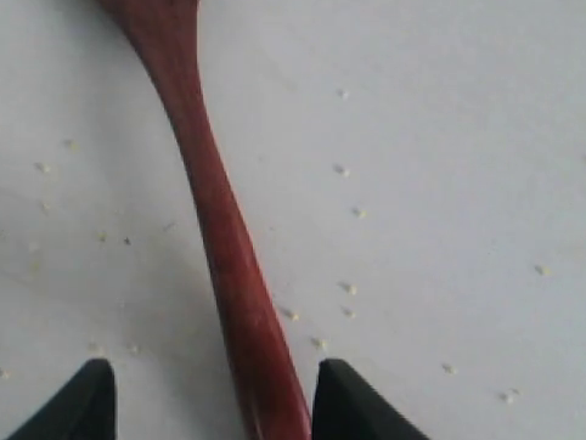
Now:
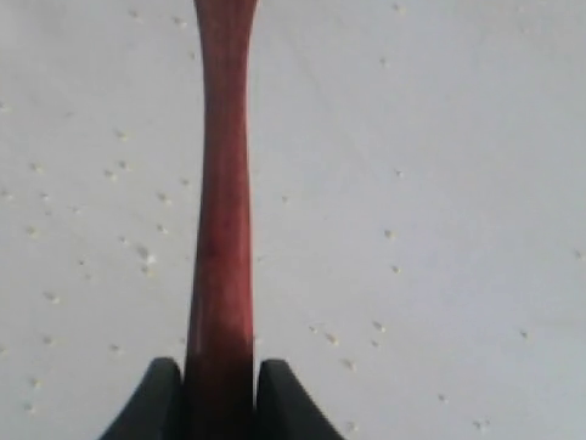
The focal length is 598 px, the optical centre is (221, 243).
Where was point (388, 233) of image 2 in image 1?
[339, 169]
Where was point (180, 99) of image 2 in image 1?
[44, 37]
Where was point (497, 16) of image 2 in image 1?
out of view
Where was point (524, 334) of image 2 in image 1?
[537, 270]
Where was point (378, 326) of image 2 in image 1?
[346, 287]
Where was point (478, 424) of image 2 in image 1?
[499, 396]
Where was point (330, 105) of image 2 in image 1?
[237, 17]
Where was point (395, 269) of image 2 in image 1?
[356, 212]
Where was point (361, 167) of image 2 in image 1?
[290, 89]
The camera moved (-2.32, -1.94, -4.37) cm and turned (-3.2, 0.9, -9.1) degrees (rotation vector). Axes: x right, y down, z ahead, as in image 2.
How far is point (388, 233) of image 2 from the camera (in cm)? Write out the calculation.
Match in image 1: (339, 169)
Lens distortion: small
With the camera's turn undone = (339, 169) rotated by (3.2, -0.9, 9.1) degrees = (343, 154)
Disparity in y = 154 - 233 = -79 px
Pixels from centre = 154 - 243 = -89 px
Depth = (focal length * move down - pixels from centre * move ahead) / disparity = (598 * (-1.94) - (-89) * (-4.37)) / (-79) = (-1160.12 - 388.93) / (-79) = -1549.05 / (-79) = 19.6 cm
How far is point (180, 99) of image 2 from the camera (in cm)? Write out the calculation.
Match in image 1: (44, 37)
Lens distortion: small
With the camera's turn undone = (44, 37) rotated by (3.2, -0.9, 9.1) degrees = (68, -29)
Disparity in y = -29 - 99 = -128 px
Pixels from centre = -29 - 243 = -272 px
Depth = (focal length * move down - pixels from centre * move ahead) / disparity = (598 * (-1.94) - (-272) * (-4.37)) / (-128) = (-1160.12 - 1188.64) / (-128) = -2348.76 / (-128) = 18.3 cm
